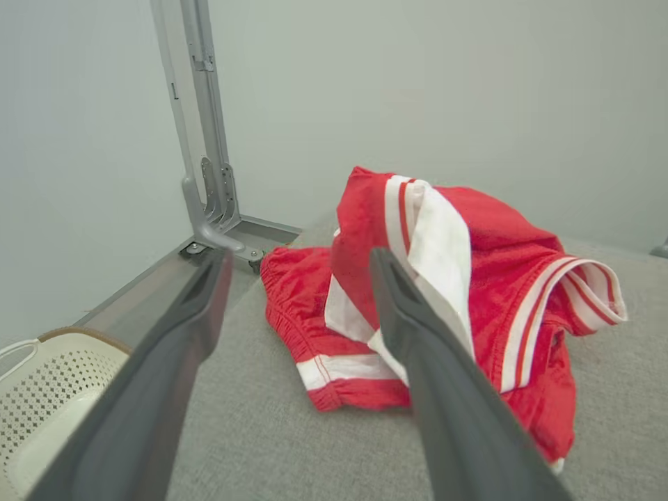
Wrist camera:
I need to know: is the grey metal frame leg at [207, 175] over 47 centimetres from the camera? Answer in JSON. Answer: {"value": true}
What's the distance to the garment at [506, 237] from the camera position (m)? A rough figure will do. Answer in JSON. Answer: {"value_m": 0.25}
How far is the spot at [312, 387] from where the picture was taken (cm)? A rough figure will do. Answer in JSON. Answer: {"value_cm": 23}
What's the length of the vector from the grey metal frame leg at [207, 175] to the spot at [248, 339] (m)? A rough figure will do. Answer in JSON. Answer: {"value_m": 0.69}
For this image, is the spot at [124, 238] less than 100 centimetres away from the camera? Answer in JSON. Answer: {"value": true}
